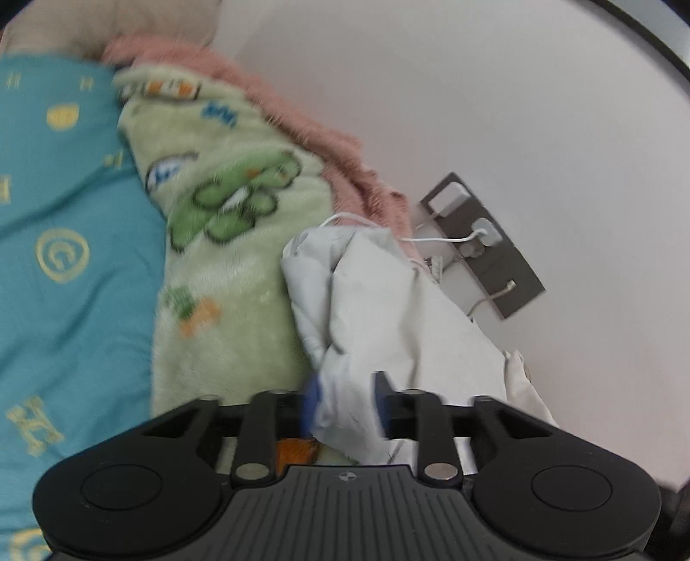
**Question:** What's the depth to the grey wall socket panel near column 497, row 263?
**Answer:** The depth is 50.0 cm.

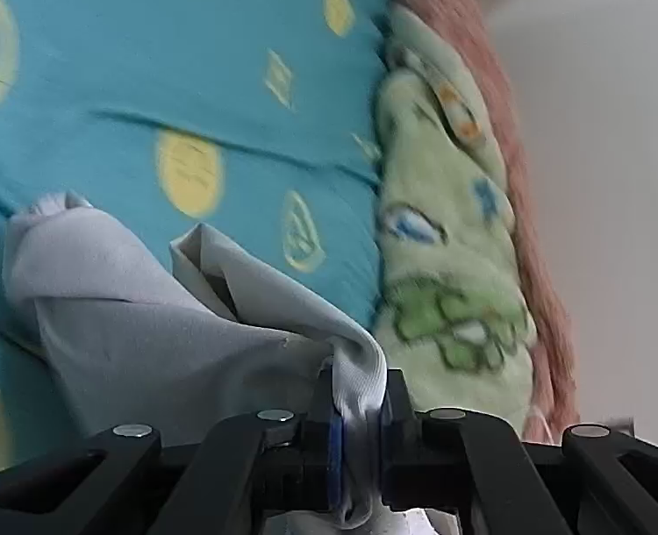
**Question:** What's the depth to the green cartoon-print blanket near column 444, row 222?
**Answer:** The depth is 76.8 cm.

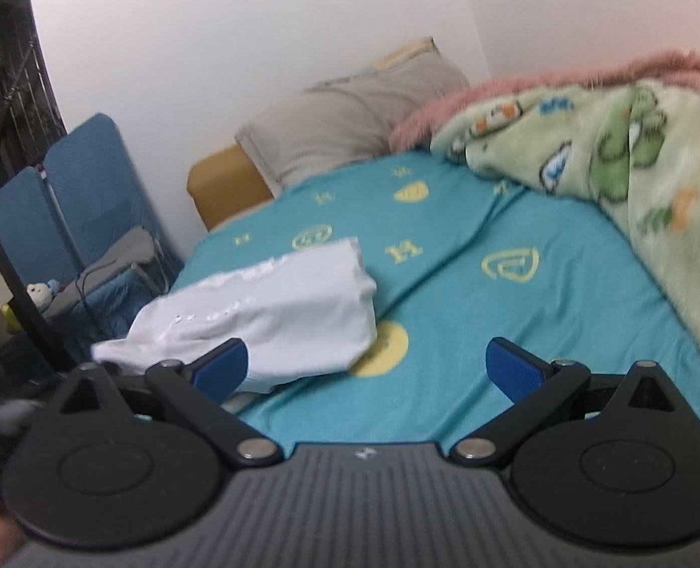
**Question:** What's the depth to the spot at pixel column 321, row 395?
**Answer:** The depth is 30.8 cm.

